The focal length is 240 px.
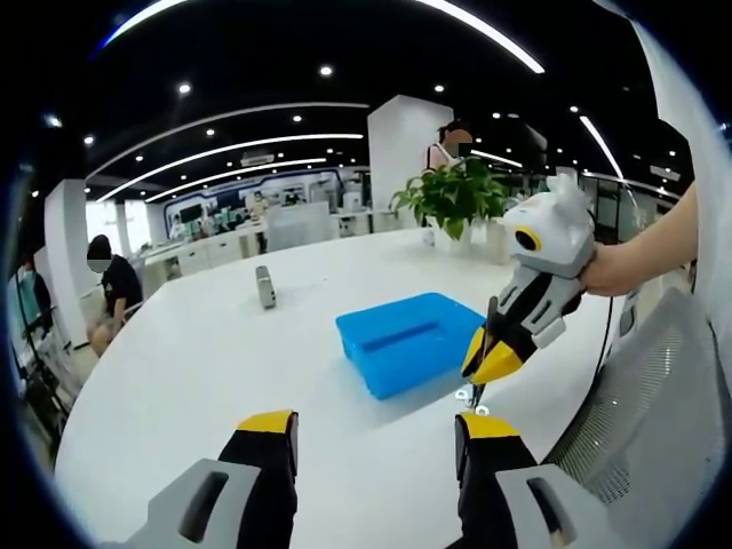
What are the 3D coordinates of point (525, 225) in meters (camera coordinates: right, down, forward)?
(0.121, -0.060, 0.168)

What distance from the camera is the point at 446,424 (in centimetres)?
21.1

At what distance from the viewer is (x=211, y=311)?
0.484 meters

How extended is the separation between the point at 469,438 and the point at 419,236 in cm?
110.0

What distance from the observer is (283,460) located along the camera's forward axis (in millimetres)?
65

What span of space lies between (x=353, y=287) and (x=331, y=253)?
39.5cm

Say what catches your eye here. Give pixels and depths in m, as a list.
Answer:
- container (406, 339): 0.351 m

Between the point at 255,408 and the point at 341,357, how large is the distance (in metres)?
0.139

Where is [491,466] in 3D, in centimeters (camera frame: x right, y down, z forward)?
(3.7, 5.6, 5.9)

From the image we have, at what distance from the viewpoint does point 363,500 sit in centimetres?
14.4

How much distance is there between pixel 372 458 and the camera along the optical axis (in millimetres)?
183

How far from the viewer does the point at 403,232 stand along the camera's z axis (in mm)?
1239

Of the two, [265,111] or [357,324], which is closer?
[357,324]

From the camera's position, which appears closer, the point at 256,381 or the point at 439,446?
the point at 439,446

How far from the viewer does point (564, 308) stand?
0.164m

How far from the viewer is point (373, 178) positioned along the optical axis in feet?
11.732

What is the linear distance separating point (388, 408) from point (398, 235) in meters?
1.029
